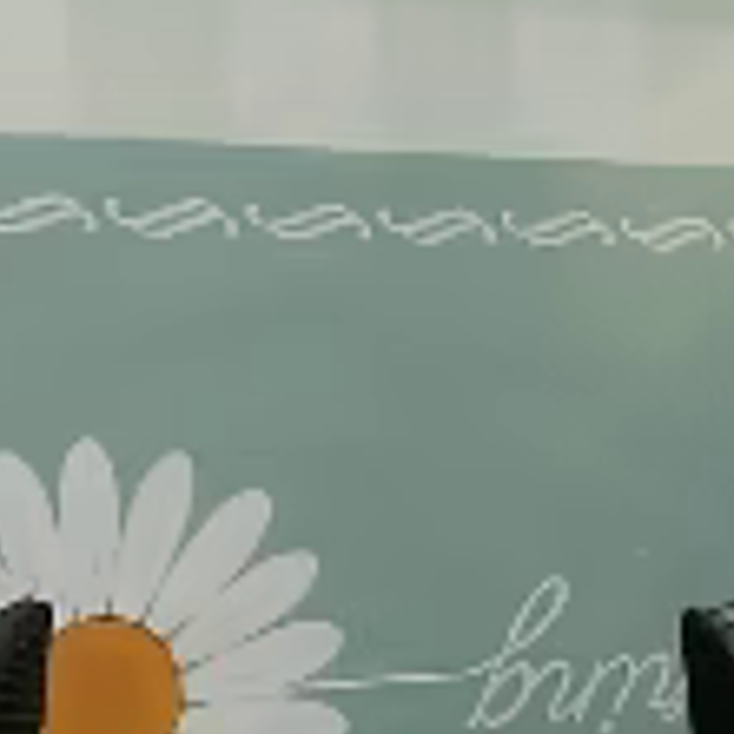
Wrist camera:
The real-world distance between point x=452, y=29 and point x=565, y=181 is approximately 5.0 centimetres.
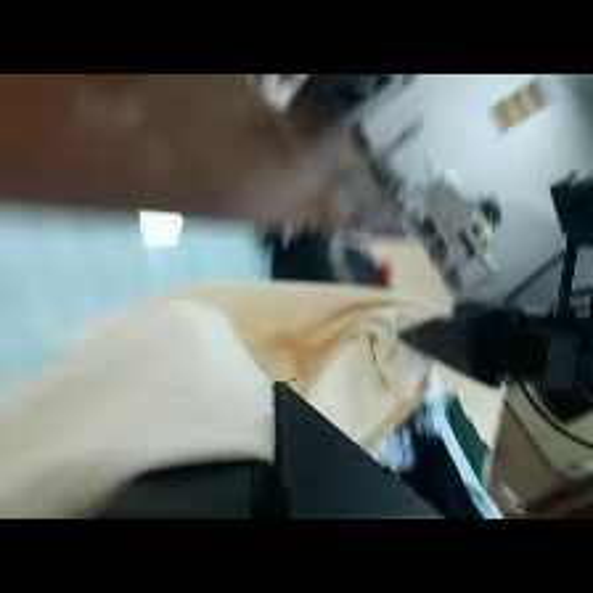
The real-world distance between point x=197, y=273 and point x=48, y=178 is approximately 28.7 centimetres.
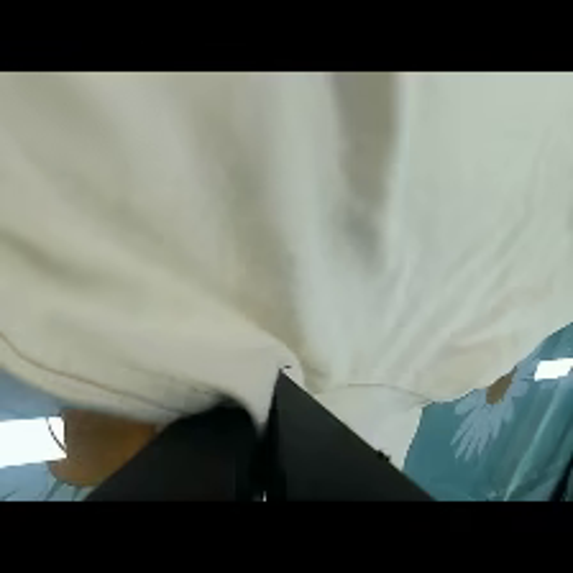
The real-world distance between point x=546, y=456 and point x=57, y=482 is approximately 51.1 centimetres.
